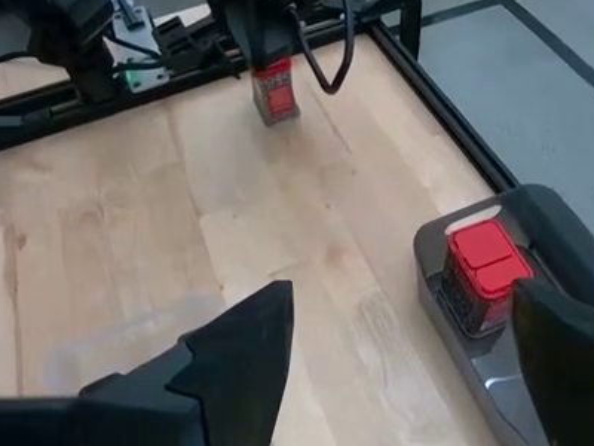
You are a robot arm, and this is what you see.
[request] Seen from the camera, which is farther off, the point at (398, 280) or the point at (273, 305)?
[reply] The point at (398, 280)
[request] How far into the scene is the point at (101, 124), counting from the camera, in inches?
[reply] 25.2 inches
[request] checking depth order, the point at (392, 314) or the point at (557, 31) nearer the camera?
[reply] The point at (392, 314)
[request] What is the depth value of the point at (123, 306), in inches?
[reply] 19.2 inches
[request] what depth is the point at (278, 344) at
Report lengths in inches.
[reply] 3.6 inches
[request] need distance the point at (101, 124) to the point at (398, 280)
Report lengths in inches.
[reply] 16.9 inches
